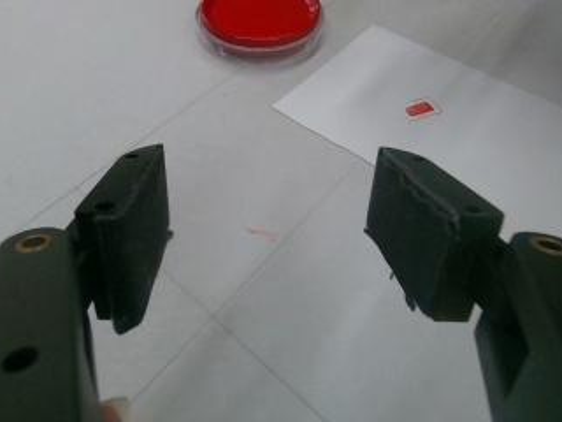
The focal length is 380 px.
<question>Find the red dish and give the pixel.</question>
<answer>x=260, y=21</answer>
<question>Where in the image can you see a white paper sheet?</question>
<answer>x=487, y=132</answer>
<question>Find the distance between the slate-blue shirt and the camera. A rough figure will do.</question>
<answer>not visible</answer>
